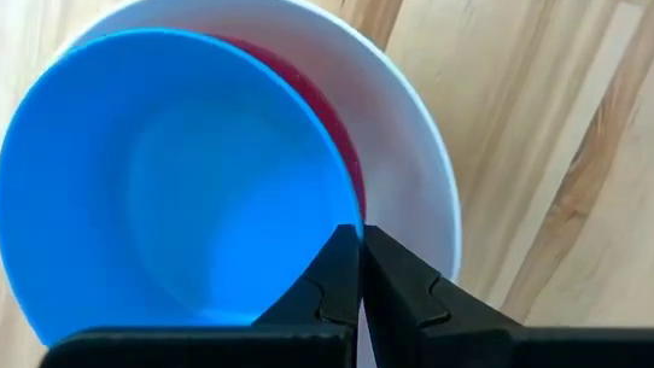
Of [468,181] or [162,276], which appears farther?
[468,181]

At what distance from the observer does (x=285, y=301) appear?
6.4 cm

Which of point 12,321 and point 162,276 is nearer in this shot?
point 162,276

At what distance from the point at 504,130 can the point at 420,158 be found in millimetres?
47

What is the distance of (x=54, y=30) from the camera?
0.190m

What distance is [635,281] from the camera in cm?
16.7

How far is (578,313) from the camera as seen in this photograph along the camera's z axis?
0.566 ft

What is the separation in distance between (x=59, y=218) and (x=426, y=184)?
0.130 metres

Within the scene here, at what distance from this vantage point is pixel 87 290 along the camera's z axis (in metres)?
0.132

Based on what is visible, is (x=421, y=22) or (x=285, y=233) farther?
(x=421, y=22)

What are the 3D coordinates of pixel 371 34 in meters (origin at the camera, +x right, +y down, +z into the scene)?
(0.019, -0.064, 0.167)

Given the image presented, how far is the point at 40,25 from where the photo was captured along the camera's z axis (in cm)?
19.0

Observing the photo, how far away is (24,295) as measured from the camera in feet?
0.388

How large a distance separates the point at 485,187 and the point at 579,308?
68 mm

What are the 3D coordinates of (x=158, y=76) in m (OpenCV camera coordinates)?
(-0.055, -0.035, 0.125)

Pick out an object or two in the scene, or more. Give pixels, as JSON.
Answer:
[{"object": "pink bowl", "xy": [337, 128]}]

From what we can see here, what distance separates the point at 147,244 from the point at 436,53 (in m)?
0.139

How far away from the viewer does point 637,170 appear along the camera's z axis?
159 mm
